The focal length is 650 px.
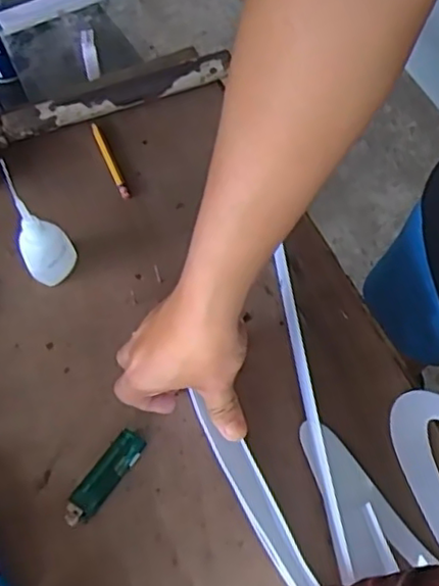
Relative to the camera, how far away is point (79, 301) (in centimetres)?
61.4

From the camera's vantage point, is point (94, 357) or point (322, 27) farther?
point (94, 357)

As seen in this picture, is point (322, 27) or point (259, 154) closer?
point (322, 27)

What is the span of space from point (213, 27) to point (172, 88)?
50.65 inches

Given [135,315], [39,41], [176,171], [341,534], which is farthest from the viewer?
[39,41]

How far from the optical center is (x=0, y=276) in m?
0.629

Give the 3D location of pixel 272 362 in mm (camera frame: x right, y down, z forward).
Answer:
(48, 62, 578)

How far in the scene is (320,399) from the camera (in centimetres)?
54.6

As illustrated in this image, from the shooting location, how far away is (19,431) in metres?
0.563

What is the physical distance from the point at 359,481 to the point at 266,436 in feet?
0.287

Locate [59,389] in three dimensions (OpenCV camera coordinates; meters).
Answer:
(-0.133, 0.082, 0.578)

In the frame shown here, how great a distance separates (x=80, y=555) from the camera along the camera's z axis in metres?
0.516

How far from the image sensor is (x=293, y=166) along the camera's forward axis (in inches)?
14.58

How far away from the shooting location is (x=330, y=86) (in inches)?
13.31

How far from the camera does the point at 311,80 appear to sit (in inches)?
13.09

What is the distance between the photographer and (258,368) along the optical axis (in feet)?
1.886

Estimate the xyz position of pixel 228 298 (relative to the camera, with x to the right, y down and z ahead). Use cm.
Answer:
(0.7, 0.4, 41.7)

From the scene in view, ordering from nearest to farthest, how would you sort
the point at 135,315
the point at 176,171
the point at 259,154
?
the point at 259,154
the point at 135,315
the point at 176,171

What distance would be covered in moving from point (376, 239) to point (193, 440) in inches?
40.84

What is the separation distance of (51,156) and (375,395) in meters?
0.395

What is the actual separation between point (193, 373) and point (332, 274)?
0.216m

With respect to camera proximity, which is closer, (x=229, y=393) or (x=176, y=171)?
(x=229, y=393)

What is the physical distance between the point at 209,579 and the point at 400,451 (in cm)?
18.1
